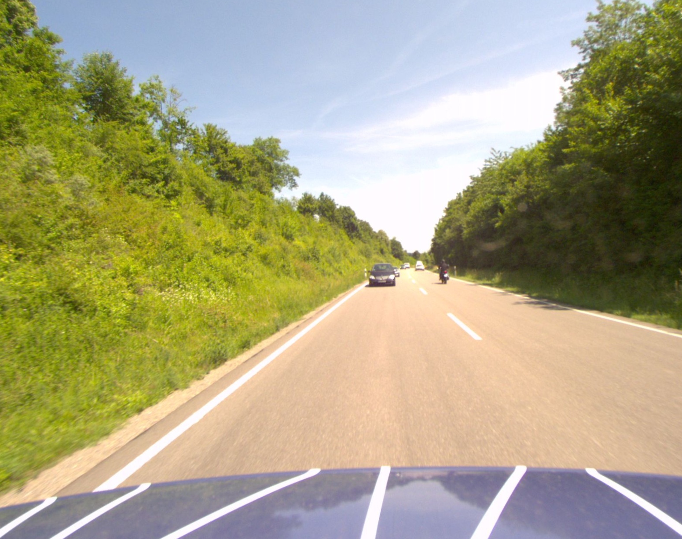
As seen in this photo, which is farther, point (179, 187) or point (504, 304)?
point (179, 187)

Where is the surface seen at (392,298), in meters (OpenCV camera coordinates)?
(2.50, 1.35, 18.15)

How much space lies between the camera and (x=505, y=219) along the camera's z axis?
3245 centimetres

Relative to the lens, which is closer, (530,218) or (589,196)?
(589,196)

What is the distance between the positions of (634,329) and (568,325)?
143 cm

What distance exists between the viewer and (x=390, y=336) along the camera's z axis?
910 cm

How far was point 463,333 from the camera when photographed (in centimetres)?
917

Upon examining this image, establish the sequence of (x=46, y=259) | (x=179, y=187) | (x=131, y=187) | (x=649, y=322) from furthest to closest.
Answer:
(x=179, y=187)
(x=131, y=187)
(x=46, y=259)
(x=649, y=322)

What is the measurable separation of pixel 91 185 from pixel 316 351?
15696 millimetres

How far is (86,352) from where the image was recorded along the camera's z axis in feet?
28.1

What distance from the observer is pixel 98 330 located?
8847 mm

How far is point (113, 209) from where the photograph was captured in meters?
18.5

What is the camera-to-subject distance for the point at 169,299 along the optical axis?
13467mm

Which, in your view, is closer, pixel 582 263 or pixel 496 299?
pixel 496 299

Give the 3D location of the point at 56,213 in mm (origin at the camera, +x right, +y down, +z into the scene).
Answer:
(-8609, -1729, 13491)

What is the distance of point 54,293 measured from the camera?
9591mm

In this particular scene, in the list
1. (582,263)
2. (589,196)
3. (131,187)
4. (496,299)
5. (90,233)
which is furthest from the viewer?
(131,187)

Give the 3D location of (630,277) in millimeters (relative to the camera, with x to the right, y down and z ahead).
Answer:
(12721, 362, 16126)

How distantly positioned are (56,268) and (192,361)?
19.3 feet

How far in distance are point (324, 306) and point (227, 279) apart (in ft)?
15.3

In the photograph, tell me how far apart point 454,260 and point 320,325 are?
6616 centimetres

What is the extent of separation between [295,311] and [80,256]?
6600 mm

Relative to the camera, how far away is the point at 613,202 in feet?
57.1
